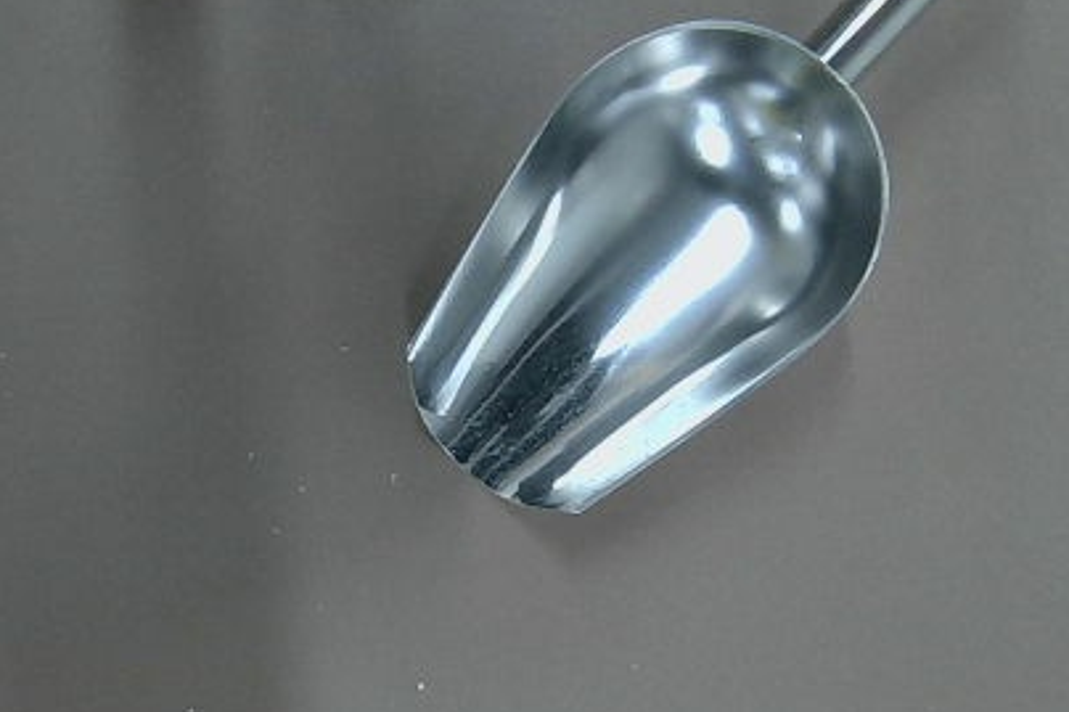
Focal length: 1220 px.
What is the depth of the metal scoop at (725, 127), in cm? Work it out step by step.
Actual size ≈ 8.8 cm
Opposite edges: (613, 52), (882, 231)
Size in pixels = √((882 - 613)² + (231 - 52)²) = 323 px
Depth = focal length · actual size / size in pixels = 1220 · 8.8 / 323 = 33.2 cm
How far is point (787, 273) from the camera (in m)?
0.345
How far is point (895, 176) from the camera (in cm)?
37.1
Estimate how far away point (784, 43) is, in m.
0.330
